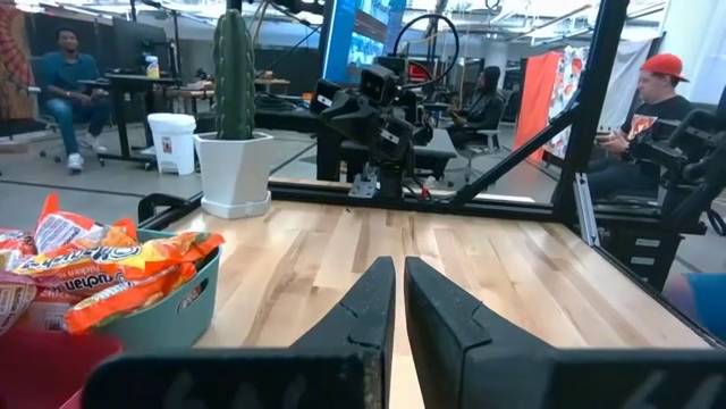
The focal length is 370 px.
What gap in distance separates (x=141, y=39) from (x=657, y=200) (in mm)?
4492

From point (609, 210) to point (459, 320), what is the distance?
2.756 ft

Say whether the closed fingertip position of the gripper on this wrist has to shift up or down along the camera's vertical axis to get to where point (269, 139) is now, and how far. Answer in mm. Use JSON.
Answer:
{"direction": "up", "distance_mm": 142}

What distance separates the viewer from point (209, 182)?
642mm

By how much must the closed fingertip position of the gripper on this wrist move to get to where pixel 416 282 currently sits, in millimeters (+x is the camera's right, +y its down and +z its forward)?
(2, -2, -23)

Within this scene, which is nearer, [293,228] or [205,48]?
[293,228]

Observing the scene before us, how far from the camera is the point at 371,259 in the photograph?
21.26 inches

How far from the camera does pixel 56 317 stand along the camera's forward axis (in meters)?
0.278

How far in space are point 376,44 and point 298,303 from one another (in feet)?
3.486

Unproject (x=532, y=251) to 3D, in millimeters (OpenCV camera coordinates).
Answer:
(274, 72, 603)

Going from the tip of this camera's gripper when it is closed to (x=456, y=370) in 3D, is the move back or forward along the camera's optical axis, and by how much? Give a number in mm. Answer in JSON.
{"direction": "back", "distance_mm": 48}

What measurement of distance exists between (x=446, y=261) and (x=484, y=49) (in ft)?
16.661

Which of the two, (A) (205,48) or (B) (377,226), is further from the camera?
(A) (205,48)

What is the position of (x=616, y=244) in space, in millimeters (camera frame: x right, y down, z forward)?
(509, 75, 740)

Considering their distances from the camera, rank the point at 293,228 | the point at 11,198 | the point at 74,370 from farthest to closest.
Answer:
1. the point at 11,198
2. the point at 293,228
3. the point at 74,370

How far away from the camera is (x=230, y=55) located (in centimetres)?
61.7

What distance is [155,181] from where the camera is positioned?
3.514 metres

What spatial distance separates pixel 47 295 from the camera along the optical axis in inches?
11.01

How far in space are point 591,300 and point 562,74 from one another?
5.675 metres

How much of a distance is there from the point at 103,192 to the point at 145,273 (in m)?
3.546

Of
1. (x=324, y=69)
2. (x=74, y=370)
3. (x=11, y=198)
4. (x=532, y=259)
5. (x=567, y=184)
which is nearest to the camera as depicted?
(x=74, y=370)

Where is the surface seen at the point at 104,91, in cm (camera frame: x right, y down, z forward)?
(-265.5, -118.2, 369.5)

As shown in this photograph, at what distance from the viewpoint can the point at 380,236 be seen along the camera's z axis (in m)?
0.626

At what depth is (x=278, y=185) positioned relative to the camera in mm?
804

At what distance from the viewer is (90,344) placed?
24.9 centimetres

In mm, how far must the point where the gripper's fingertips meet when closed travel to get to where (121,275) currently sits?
260

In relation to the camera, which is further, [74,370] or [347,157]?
[347,157]
